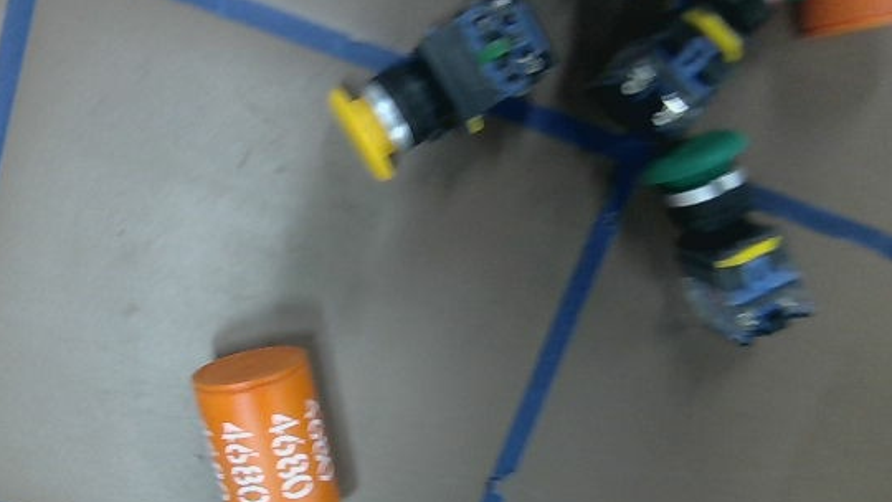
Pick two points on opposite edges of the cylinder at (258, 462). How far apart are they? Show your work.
Actual size ≈ 4.6 cm
Edges: (215, 473), (330, 446)
Size in pixels = √((330 − 215)² + (473 − 446)²) = 118 px
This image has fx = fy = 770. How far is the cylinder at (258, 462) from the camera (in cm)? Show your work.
Distance = focal length × actual size ÷ size in pixels = 770 × 4.6 ÷ 118 = 30.0 cm
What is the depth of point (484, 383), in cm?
33.3
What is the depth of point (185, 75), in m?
0.297
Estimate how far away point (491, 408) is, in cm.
33.6
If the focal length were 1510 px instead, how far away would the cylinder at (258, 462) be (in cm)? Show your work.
Distance = focal length × actual size ÷ size in pixels = 1510 × 4.6 ÷ 118 = 58.9 cm
